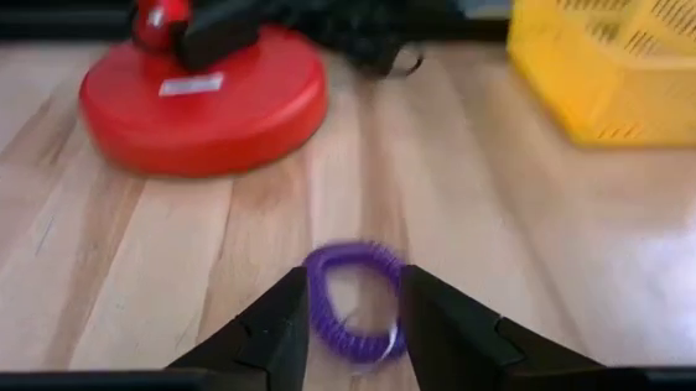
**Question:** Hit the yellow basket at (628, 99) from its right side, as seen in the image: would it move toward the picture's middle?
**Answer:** Yes

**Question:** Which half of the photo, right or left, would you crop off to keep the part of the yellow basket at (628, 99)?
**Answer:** Left

